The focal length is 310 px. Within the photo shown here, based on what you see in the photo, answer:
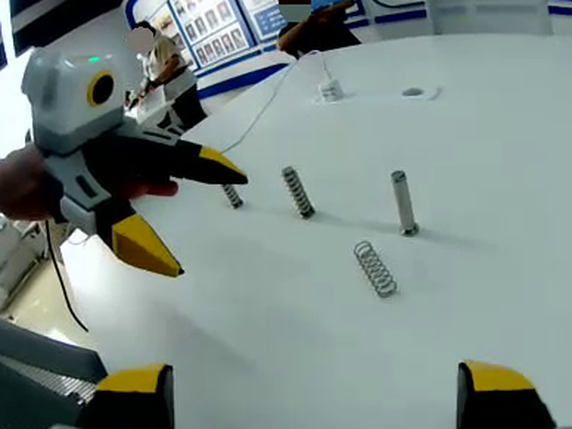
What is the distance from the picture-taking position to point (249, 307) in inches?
10.23

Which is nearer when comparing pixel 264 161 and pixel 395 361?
pixel 395 361

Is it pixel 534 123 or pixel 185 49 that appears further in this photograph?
pixel 185 49

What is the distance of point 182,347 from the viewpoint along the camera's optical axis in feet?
0.83

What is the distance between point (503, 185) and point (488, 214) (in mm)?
46

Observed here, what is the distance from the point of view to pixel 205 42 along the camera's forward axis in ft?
10.38

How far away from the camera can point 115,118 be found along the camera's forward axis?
22.1 centimetres

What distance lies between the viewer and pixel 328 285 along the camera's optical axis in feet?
0.80

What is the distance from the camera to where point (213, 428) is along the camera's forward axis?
18.0 cm

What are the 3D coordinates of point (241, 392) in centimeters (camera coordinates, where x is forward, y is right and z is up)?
(19.6, -3.5, -12.8)

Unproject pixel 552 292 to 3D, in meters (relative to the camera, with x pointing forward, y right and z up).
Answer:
(0.147, 0.177, -0.052)

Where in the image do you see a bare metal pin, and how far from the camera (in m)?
[400, 204], 0.233 m

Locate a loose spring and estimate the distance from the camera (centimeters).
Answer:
[378, 269], 22.6 centimeters

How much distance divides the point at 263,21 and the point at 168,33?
175.3cm

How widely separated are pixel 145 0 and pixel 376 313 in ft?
15.75

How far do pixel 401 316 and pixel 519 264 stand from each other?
98 millimetres

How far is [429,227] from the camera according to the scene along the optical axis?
243 mm

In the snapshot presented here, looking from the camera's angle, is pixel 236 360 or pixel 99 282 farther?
pixel 99 282

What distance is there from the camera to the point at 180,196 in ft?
1.72
